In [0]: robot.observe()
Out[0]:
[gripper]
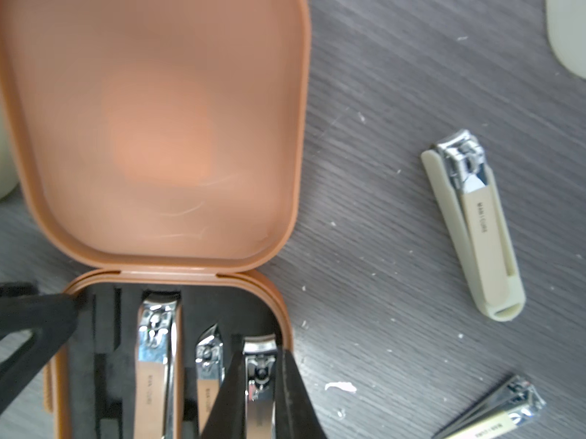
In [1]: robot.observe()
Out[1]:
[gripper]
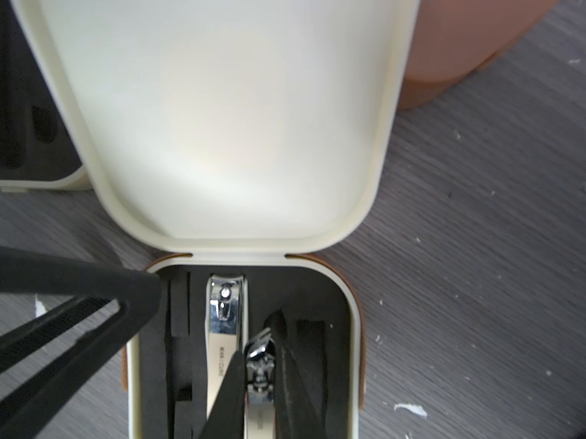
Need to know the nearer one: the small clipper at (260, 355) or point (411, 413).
the small clipper at (260, 355)
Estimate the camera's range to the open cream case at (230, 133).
7.4 centimetres
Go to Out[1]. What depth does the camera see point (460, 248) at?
12.6 centimetres
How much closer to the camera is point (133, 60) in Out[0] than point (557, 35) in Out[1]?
4.4 centimetres
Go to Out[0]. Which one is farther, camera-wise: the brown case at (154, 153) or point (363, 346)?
point (363, 346)
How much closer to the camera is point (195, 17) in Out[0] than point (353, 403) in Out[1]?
2.9 centimetres
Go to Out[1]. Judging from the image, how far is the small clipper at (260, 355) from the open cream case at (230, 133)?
7.3 centimetres
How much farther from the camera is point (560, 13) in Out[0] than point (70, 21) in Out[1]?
6.9 centimetres
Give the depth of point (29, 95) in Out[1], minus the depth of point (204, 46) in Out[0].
2.7 centimetres
